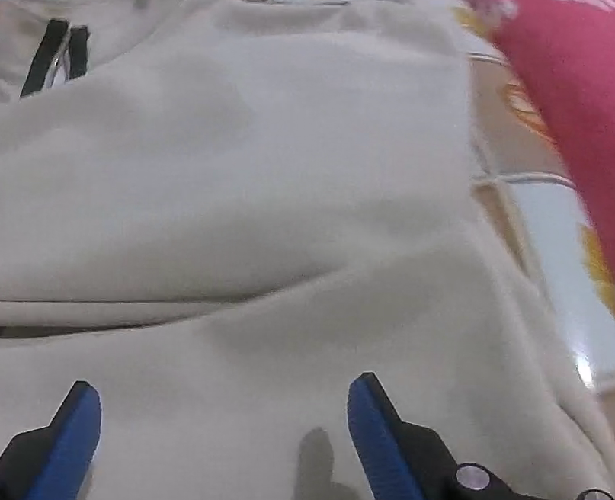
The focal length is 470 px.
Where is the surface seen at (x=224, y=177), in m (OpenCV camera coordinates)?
(-0.035, -0.031, 0.196)

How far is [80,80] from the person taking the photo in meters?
0.24

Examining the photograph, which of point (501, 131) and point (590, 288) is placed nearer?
point (590, 288)

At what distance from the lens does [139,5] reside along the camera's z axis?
316mm

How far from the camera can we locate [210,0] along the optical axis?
30.4 cm

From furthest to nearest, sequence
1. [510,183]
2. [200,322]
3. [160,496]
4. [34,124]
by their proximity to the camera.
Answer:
[34,124] → [510,183] → [200,322] → [160,496]

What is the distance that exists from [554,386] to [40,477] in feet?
0.50

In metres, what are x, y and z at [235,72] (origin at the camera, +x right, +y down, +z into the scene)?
(-0.035, -0.094, 0.235)

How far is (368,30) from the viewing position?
25.6 cm

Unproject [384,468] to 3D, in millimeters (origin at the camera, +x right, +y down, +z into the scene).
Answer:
(18, 45, 90)

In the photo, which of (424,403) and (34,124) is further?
(34,124)

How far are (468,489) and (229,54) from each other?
0.778ft

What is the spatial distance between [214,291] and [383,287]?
0.193ft

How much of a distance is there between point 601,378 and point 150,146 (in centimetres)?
21.8

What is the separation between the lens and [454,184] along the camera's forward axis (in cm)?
17.1

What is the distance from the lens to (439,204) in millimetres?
165

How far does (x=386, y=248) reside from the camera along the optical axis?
0.16 meters

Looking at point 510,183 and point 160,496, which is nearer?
point 160,496

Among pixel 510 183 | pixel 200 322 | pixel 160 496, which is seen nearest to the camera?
pixel 160 496

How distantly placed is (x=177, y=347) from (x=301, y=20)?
225 mm

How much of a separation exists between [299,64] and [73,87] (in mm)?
131

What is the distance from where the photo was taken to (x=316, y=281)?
156 millimetres

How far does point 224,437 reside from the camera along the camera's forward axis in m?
0.14
